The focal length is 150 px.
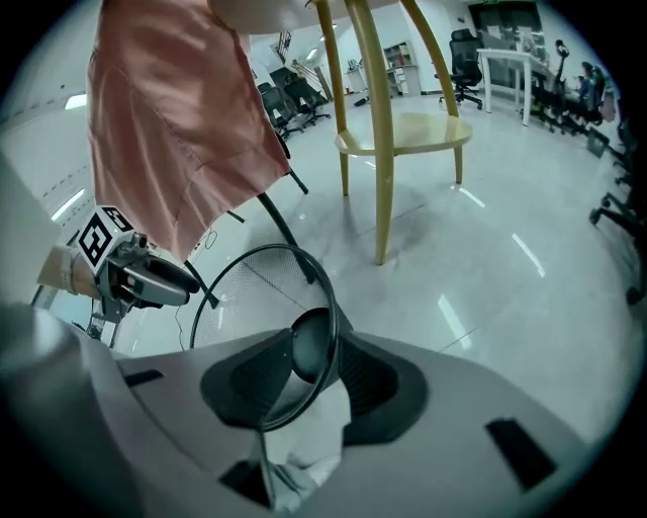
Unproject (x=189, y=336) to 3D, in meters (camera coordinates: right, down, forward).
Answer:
(-0.631, 0.385, 0.575)

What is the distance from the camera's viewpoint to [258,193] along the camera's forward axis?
33.4 cm

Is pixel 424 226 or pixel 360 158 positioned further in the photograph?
pixel 360 158

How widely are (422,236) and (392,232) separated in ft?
0.31

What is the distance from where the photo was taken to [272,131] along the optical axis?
33.0cm

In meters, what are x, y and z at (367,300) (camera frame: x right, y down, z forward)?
(0.131, 0.111, 0.381)

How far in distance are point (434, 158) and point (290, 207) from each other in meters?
0.82

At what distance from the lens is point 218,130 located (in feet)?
0.72

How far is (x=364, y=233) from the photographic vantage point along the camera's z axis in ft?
1.68

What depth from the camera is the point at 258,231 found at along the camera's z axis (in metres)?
0.81

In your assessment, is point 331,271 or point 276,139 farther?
point 331,271

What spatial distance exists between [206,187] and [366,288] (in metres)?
0.45

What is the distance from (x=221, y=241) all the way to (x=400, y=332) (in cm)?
111.5

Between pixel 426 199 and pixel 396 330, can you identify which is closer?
pixel 396 330

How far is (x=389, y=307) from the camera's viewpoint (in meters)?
0.35

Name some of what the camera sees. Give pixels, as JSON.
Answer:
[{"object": "basket", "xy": [243, 294]}]

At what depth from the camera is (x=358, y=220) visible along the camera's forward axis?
21.97 inches

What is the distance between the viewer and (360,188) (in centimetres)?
66.7
